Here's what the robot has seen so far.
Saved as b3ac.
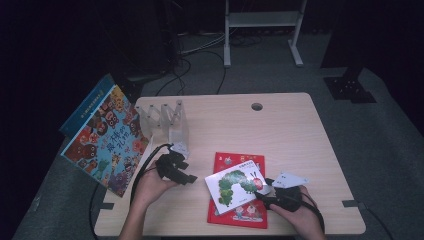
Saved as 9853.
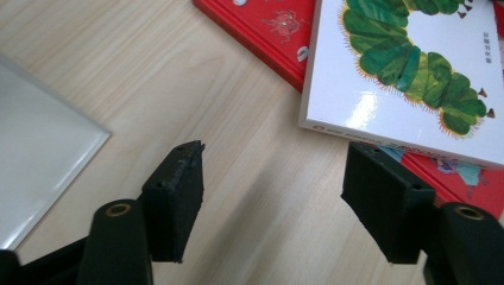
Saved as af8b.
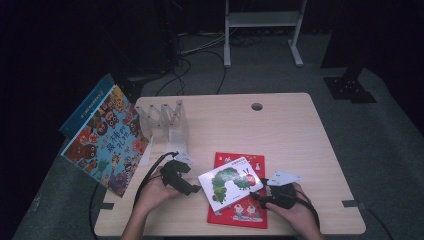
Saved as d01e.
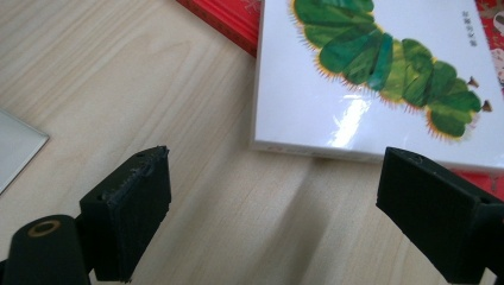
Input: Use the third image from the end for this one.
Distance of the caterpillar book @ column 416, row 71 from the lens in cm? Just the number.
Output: 16.1
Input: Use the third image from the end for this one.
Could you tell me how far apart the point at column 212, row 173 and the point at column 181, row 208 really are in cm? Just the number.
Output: 8.0
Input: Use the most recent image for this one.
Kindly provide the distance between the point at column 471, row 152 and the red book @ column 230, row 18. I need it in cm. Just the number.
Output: 13.8
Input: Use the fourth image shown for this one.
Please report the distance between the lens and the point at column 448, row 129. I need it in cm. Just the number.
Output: 12.1
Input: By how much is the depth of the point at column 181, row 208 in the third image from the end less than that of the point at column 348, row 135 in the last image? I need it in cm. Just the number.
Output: 4.0
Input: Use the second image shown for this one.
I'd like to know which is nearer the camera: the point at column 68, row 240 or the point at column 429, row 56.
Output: point at column 68, row 240
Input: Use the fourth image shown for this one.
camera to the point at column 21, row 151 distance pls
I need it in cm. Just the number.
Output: 11.6
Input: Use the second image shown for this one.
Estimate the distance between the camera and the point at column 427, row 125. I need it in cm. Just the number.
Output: 15.1
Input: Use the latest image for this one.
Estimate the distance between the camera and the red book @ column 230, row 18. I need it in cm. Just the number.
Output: 14.3
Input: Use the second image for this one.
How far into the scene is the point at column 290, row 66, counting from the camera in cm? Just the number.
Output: 16.7
